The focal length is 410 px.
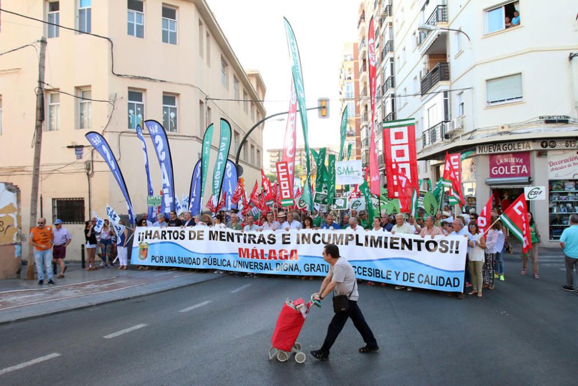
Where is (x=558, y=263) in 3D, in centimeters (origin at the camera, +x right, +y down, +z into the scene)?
(865, 224, 1316)

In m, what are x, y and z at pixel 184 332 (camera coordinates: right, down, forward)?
(-1.61, 2.14, 6.30)

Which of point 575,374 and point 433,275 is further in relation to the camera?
point 433,275

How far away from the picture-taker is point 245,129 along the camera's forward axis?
33000mm

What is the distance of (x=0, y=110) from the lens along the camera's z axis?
723 inches

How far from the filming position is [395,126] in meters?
10.6

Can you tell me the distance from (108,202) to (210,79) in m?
8.63

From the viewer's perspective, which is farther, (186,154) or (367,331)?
(186,154)

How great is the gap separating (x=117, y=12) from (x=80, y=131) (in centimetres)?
524

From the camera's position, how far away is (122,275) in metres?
12.2

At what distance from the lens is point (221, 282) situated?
10.8 m

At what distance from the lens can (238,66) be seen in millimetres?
28062

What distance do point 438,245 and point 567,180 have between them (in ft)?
42.3

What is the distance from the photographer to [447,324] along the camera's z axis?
21.3 ft

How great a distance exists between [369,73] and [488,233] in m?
7.22

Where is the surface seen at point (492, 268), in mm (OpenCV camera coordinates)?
(4577, 1706, 9242)

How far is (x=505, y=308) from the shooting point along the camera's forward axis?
7523 mm

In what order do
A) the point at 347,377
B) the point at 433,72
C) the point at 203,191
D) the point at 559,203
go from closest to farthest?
the point at 347,377
the point at 203,191
the point at 559,203
the point at 433,72

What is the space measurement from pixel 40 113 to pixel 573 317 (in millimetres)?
13659

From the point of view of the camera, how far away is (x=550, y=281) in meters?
10.1

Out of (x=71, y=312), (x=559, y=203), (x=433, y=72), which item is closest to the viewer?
(x=71, y=312)

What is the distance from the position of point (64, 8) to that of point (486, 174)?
66.1 ft

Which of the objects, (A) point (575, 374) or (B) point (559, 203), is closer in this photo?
(A) point (575, 374)
